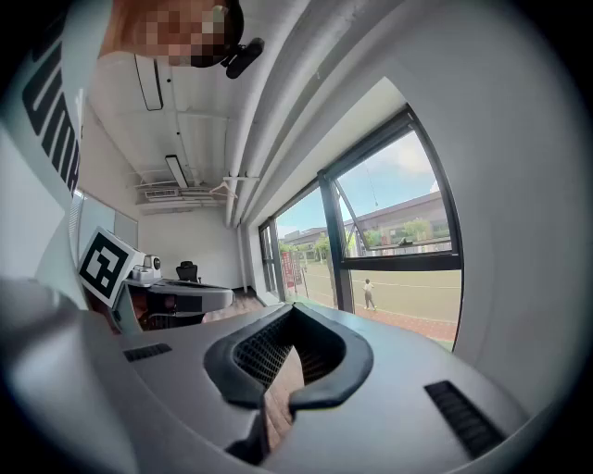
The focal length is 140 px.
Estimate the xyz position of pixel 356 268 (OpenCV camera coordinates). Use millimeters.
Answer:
(487, 260, 1050)

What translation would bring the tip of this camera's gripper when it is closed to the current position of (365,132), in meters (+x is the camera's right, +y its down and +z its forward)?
(0.500, -0.774, 0.685)

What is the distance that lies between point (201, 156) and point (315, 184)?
257.2 cm

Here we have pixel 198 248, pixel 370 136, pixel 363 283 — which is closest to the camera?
pixel 370 136

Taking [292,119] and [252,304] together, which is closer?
[292,119]

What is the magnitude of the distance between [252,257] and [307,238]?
80.40 inches

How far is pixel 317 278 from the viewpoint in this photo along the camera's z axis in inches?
67.25

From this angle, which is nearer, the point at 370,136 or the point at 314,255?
the point at 370,136

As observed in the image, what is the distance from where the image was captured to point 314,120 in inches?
33.61

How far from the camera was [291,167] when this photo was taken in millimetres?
1237

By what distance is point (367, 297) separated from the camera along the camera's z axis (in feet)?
3.525

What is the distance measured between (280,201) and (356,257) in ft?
4.378

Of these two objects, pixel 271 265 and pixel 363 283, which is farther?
pixel 271 265

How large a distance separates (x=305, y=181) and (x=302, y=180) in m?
0.050

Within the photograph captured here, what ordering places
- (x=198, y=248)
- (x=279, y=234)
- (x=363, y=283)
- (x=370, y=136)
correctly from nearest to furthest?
(x=370, y=136), (x=363, y=283), (x=279, y=234), (x=198, y=248)

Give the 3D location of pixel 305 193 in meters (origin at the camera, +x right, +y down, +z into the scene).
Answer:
(0.122, -0.513, 1.643)

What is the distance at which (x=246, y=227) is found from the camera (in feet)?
11.461

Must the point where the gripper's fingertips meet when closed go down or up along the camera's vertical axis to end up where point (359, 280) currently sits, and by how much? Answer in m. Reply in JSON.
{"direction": "down", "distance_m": 0.345}

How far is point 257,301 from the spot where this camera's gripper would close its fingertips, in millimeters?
3343

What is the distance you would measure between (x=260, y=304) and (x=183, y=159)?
138.00 inches

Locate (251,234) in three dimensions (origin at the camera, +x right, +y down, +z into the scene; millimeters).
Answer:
(-1092, -20, 3415)

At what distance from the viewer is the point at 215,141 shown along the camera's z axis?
2076 mm

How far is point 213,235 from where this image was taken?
3.780m

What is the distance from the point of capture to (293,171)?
48.20 inches

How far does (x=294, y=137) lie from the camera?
3.520ft

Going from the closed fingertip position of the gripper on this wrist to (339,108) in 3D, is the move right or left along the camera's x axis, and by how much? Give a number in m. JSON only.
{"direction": "right", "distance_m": 0.272}

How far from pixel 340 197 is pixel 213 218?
387.2cm
